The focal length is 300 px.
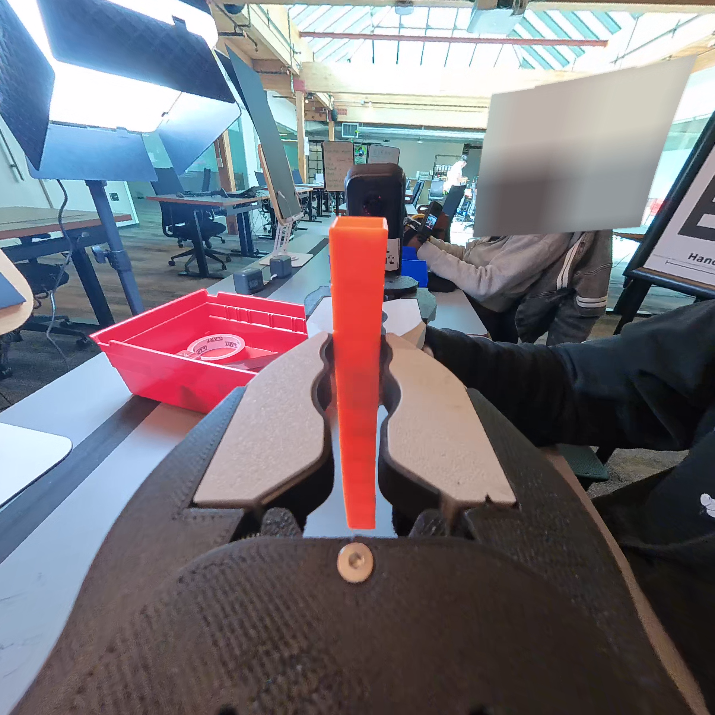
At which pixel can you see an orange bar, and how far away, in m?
(356, 367), 0.128 m

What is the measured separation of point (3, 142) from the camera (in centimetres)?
353.5

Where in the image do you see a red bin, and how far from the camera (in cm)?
[162,358], 37.1 cm

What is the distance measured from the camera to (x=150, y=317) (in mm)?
470

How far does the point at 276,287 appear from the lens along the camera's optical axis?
90.2 centimetres

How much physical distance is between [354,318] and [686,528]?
0.364 meters

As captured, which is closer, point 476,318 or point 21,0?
point 21,0

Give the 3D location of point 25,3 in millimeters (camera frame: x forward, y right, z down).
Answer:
(261, -289, -308)

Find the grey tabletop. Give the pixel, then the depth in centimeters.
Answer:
(58,418), 40.5 centimeters

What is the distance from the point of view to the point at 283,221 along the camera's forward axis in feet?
3.297

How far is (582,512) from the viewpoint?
6.2cm

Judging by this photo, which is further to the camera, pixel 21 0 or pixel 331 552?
pixel 21 0

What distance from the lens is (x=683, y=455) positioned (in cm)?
137.8

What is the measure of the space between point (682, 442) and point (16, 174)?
6089mm

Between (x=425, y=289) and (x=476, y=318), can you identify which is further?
(x=476, y=318)

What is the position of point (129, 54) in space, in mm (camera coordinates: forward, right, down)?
(301, -228, -304)

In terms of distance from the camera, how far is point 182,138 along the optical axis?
0.504 metres

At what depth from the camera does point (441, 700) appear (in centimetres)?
3.7

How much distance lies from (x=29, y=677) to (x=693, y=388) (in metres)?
0.583

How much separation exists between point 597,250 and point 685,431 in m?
0.752
